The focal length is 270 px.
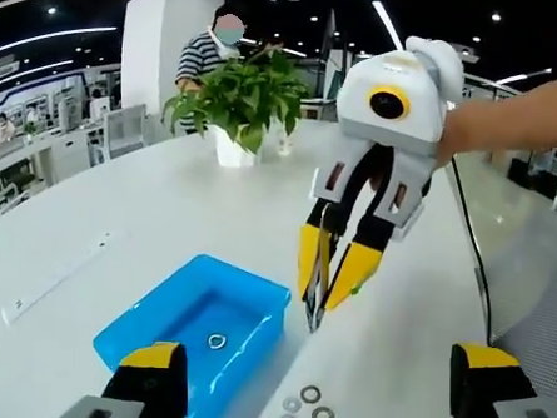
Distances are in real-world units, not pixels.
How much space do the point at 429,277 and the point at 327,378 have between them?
0.735 ft

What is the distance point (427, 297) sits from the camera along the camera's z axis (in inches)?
11.51

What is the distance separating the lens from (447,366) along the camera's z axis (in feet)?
0.64

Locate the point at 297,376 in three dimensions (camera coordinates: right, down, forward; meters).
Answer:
(0.013, 0.153, 0.208)

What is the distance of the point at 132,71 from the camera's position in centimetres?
273.5

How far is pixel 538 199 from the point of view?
9.740 ft

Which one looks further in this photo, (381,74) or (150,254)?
(150,254)

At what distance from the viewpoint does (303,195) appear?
57.8 cm

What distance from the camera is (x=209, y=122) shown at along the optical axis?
2.146ft

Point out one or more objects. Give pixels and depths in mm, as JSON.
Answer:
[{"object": "tweezers", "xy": [312, 300], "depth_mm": 161}]

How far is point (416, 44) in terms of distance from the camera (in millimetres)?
145

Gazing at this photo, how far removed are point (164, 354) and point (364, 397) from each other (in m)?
0.19

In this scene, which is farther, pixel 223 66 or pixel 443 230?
pixel 223 66

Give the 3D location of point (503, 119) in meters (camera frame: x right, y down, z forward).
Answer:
(0.229, -0.102, 0.190)

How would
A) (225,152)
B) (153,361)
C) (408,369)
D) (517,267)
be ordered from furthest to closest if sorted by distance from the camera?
(225,152)
(517,267)
(408,369)
(153,361)

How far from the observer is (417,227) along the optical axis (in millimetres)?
461

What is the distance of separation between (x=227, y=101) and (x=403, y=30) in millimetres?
5213

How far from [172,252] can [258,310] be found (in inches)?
7.35
